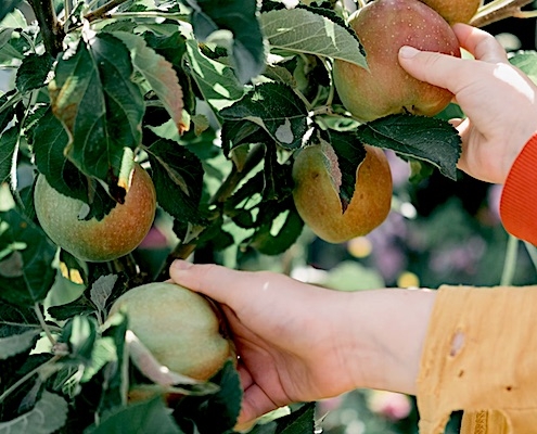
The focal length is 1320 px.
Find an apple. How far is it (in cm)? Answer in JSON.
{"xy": [177, 328], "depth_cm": 80.6}
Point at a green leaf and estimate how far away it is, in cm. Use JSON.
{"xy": [99, 106], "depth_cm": 74.4}
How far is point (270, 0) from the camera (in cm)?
85.9
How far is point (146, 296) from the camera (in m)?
0.820
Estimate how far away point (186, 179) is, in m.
0.914
